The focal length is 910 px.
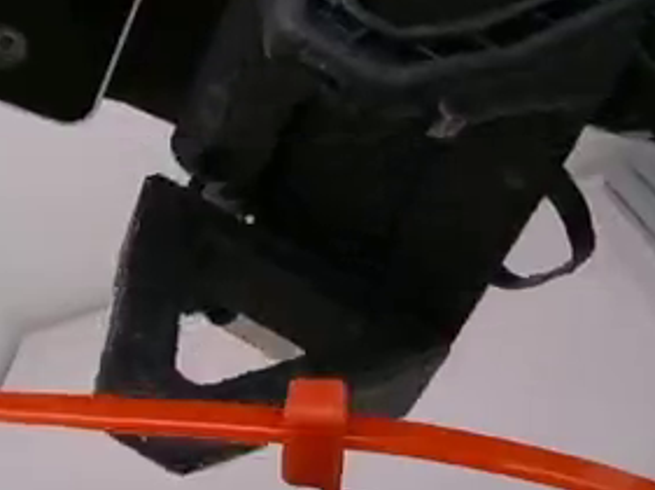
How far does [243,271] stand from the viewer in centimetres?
17.1

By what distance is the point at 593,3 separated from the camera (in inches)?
5.15

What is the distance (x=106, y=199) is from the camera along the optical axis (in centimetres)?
101.6

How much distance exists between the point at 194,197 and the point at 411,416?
0.579 metres

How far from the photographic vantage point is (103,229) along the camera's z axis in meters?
1.032

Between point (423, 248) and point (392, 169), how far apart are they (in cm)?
1.7

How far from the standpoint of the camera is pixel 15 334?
1.061 meters

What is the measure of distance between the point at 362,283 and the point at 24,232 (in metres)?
0.916

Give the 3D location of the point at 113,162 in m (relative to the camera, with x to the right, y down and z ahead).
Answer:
(-0.235, -0.091, 0.996)

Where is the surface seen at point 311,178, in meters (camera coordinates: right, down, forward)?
(-0.003, -0.013, 0.184)

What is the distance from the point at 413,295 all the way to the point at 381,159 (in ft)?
0.090

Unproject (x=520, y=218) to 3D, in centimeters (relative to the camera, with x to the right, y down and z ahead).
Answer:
(3.6, -0.5, 16.9)

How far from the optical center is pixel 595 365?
71.7 centimetres

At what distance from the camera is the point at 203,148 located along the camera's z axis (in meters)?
0.180

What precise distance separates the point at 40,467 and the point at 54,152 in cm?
34.8

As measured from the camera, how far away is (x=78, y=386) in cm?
92.9

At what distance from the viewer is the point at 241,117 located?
0.575 ft

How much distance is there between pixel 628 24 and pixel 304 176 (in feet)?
0.235
